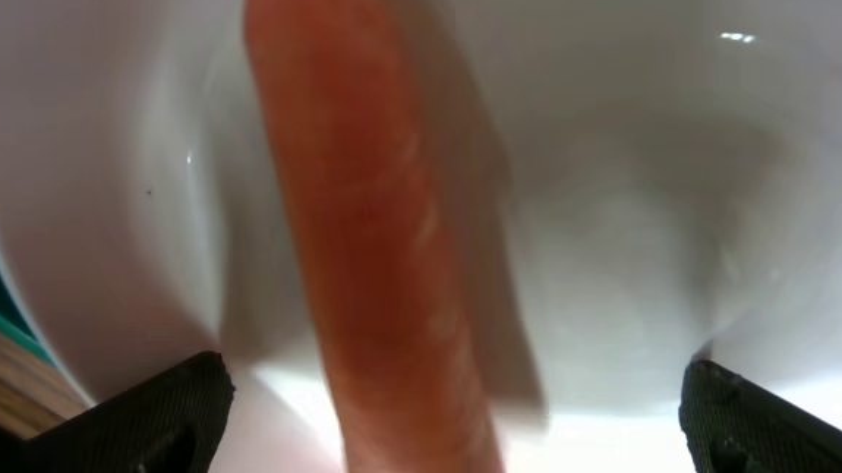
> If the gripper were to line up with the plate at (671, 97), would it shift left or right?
Right
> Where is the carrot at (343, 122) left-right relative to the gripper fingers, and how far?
Left by 1.6 centimeters
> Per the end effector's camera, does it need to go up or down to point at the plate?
Up
